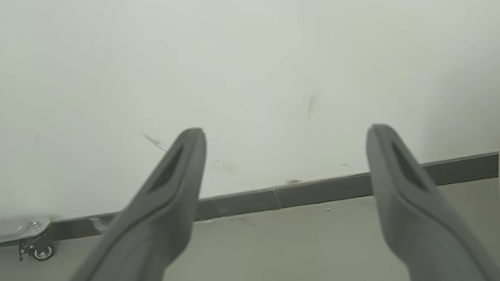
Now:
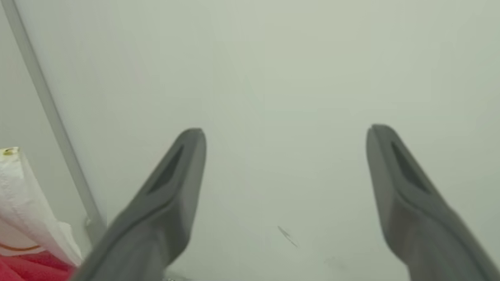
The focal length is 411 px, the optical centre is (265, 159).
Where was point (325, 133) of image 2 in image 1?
out of view
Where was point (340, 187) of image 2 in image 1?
[206, 69]
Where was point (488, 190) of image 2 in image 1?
[381, 43]
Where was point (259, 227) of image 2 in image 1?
[121, 138]
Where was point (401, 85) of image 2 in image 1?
out of view
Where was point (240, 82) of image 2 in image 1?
out of view
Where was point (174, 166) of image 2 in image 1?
on the gripper
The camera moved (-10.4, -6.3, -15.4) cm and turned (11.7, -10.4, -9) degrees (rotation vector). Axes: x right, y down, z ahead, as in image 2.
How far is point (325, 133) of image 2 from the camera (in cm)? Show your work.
Same point in image 1: out of view, so can't triangulate
Depth ≈ 73.4 cm
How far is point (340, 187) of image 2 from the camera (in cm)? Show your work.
Same point in image 1: (206, 69)
Lens distortion: small
With the camera's turn undone = (206, 69) rotated by (-11.7, 10.4, 9) degrees = (289, 152)
Parallax in x = 289 - 340 = -51 px
Pixels from centre = 289 - 265 = 24 px
Depth = (focal length · move right - pixels from centre · move ahead) / parallax = (411 · (-10.4) - 24 · (-15.4)) / (-51) = (-4274.4 - (-369.6)) / (-51) = -3904.8 / (-51) = 76.6 cm
